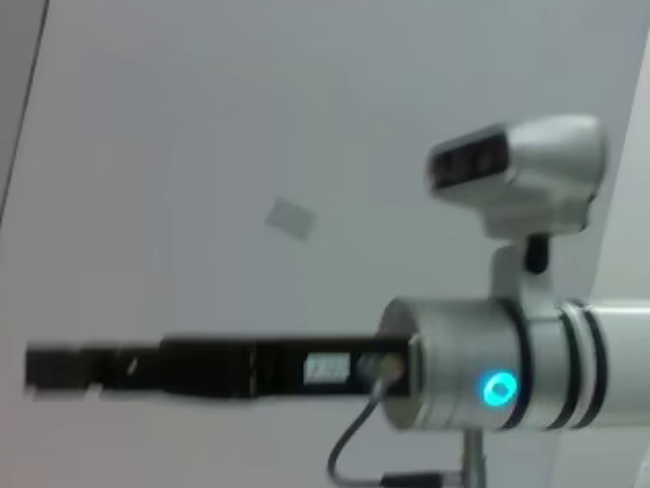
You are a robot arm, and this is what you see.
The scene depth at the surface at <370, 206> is 0.828 m.
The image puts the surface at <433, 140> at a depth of 0.826 m.
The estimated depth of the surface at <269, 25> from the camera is 0.841 m.
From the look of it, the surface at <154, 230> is 0.846 m from the camera.
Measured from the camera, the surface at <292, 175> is 0.836 m away.
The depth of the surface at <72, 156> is 0.855 m.
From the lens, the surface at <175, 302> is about 0.842 m away.
